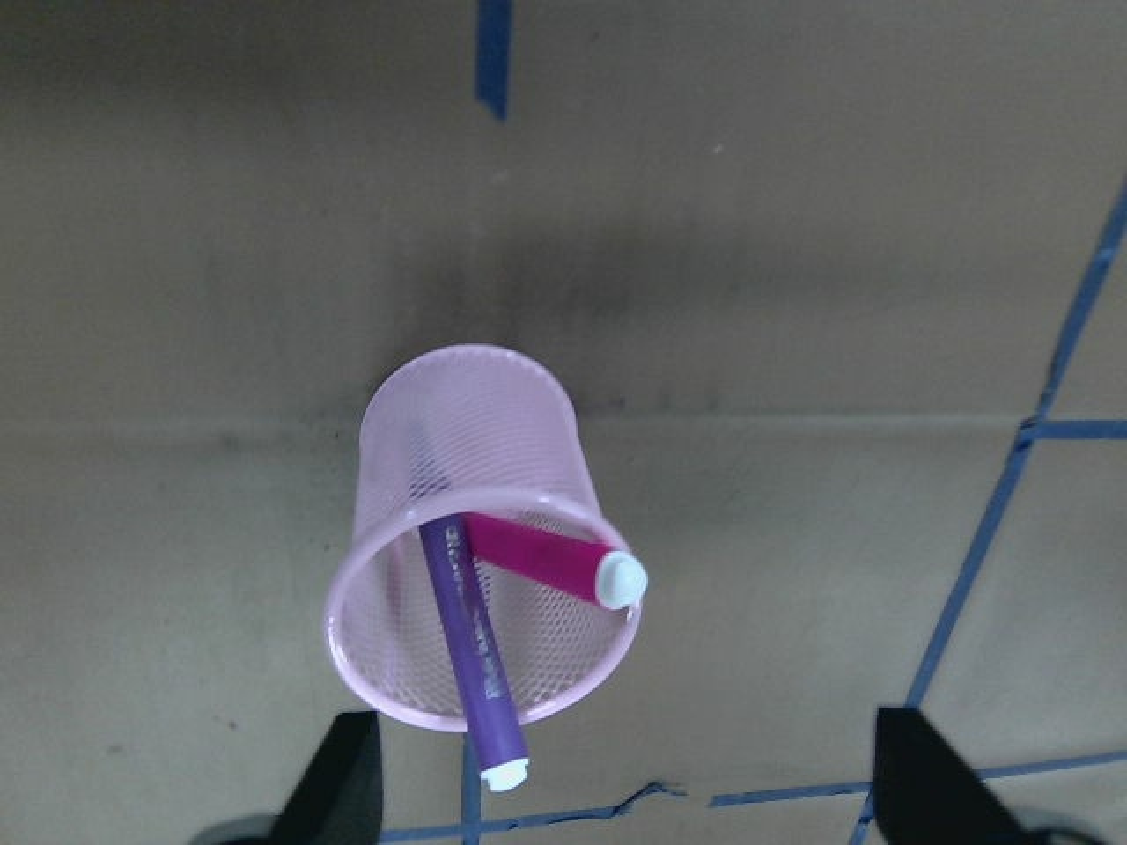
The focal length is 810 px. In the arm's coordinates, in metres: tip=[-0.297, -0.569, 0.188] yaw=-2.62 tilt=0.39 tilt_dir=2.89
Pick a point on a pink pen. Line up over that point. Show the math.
Pink pen: at (604, 576)
Spot straight below the gripper: (524, 518)
Offset right in the image ≈ 0.014 m
Offset up in the image ≈ -0.004 m
Image right, in the arm's axes = (cos(yaw), sin(yaw)) = (cos(-2.62), sin(-2.62)) = (-0.867, -0.498)
Image up, in the arm's axes = (-sin(yaw), cos(yaw)) = (0.498, -0.867)
Move = offset right * image right + offset up * image up = 0.014 * (-0.867, -0.498) + (-0.004) * (0.498, -0.867) = (-0.014, -0.004) m
Goal = tip + move = (-0.297, -0.569) + (-0.014, -0.004) = (-0.311, -0.573) m
Distance to move = sqrt((-0.014)^2 + (-0.004)^2) = 0.015 m
Lined up already (within 0.02 m)? 0.015 < 0.02, so yes
